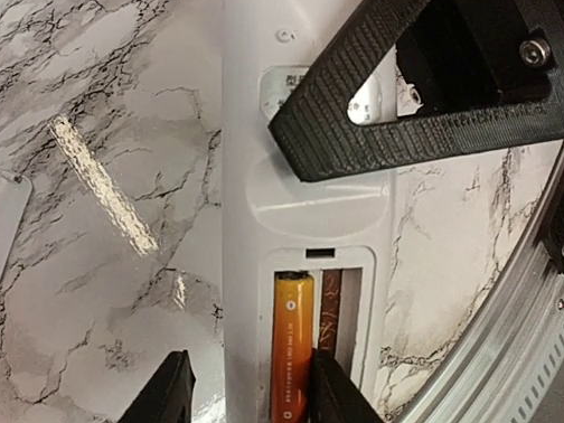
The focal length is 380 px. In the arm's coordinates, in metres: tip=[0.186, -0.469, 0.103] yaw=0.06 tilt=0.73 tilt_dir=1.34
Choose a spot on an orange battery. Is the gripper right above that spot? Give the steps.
Orange battery: pixel (291, 307)
Going straight down, the gripper lands at: (249, 368)
Offset right in the image ~ 0.006 m
Offset up in the image ~ 0.019 m
Image right, in the arm's axes = (cos(yaw), sin(yaw)) = (cos(0.06), sin(0.06)) = (0.998, 0.060)
Image up, in the arm's axes = (-sin(yaw), cos(yaw)) = (-0.060, 0.998)
Move = offset right * image right + offset up * image up = 0.006 * (0.998, 0.060) + 0.019 * (-0.060, 0.998) = (0.005, 0.019) m
Goal = tip + move = (0.186, -0.469) + (0.005, 0.019) = (0.191, -0.450) m
Distance to move = sqrt(0.005**2 + 0.019**2) = 0.01965 m
Lined up (within 0.02 m)? 0.01965 < 0.02, so yes
